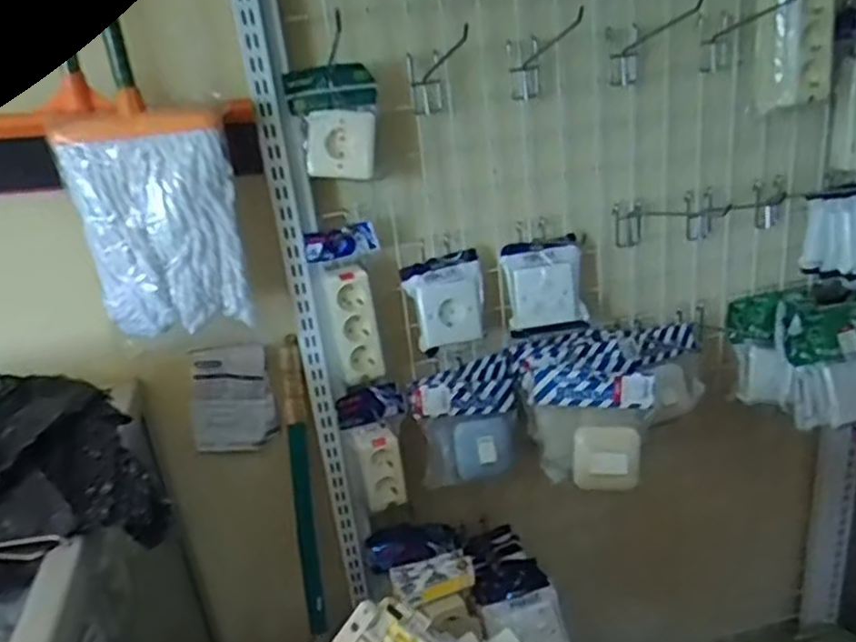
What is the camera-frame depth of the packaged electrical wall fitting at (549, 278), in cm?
105.1
